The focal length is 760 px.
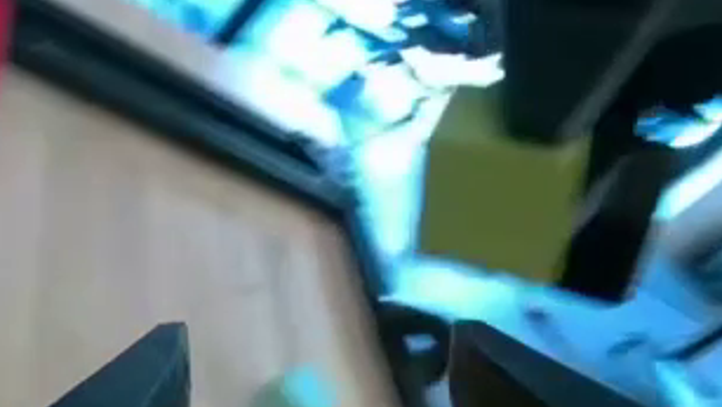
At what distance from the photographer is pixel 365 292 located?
22.80 inches

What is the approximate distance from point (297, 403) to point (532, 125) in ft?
0.932

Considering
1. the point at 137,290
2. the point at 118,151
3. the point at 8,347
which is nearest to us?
the point at 8,347

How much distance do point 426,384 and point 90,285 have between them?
255 mm

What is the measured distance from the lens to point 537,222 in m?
0.161

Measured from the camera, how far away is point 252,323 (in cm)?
46.7

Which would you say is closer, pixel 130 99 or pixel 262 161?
pixel 130 99

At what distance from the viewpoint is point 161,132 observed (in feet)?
1.751

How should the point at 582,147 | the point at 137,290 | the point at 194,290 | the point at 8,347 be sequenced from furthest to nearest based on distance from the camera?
the point at 194,290 > the point at 137,290 > the point at 8,347 > the point at 582,147

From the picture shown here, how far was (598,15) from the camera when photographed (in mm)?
177

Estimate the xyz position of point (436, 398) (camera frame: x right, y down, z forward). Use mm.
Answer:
(51, 136, 537)

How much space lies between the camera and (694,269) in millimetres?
3905

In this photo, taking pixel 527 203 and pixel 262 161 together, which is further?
pixel 262 161

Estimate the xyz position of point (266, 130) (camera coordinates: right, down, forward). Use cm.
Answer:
(-7.8, -5.9, 62.0)

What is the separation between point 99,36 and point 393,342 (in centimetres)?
30.5

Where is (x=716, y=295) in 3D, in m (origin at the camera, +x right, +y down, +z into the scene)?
(1.651, 0.436, 3.812)

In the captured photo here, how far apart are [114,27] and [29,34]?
0.120 meters

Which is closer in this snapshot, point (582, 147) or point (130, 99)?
point (582, 147)

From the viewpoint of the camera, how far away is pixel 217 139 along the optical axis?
0.560 metres

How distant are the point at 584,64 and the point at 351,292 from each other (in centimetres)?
42.9

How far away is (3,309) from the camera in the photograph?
33.6 centimetres

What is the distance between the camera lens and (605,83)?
0.545ft
